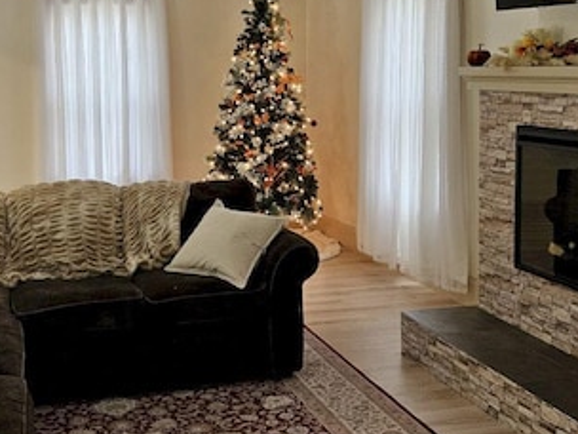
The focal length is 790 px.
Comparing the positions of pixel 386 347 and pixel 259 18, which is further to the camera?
pixel 259 18

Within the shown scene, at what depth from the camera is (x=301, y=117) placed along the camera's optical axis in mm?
6368

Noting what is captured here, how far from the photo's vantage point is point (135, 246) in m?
4.11

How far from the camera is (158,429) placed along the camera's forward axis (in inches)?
135

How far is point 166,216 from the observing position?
13.8ft

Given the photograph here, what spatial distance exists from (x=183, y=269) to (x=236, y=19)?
11.7ft

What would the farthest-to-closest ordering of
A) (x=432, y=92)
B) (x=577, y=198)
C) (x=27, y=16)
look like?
(x=27, y=16)
(x=432, y=92)
(x=577, y=198)

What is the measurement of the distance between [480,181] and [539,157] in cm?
50

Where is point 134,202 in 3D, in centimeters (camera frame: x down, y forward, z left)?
(-8, 421, 84)

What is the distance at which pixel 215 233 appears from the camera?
4040 millimetres

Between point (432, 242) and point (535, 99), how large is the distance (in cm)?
164

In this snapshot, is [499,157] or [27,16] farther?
[27,16]

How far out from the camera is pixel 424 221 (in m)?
5.37

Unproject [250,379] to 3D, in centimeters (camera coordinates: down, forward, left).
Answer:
(78, 396, 20)

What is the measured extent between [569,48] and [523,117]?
0.41m

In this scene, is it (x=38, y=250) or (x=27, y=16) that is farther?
(x=27, y=16)

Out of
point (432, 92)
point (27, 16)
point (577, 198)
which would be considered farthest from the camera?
point (27, 16)

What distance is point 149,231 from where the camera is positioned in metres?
4.15

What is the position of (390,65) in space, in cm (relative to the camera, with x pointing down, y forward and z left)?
(-108, 564, -72)

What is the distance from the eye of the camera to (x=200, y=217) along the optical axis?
435cm

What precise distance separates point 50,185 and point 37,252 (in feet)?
1.45

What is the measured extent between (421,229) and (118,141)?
270 cm

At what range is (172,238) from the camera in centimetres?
416
